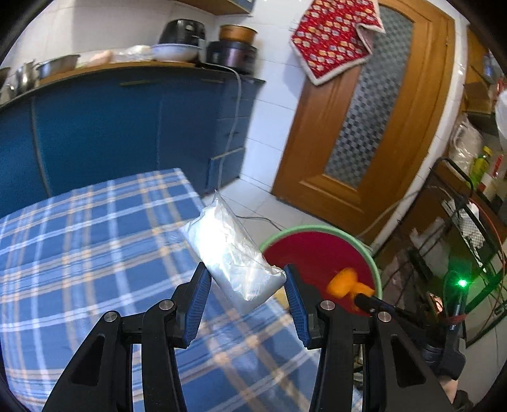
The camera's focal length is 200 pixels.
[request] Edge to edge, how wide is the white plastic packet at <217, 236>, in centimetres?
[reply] 3.2 centimetres
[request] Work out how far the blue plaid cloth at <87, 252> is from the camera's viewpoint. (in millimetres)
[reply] 202 millimetres
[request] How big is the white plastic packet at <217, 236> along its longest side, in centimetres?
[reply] 6.3 centimetres
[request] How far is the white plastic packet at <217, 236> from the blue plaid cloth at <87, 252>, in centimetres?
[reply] 23.1 centimetres
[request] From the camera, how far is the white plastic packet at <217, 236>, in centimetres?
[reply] 11.2 centimetres
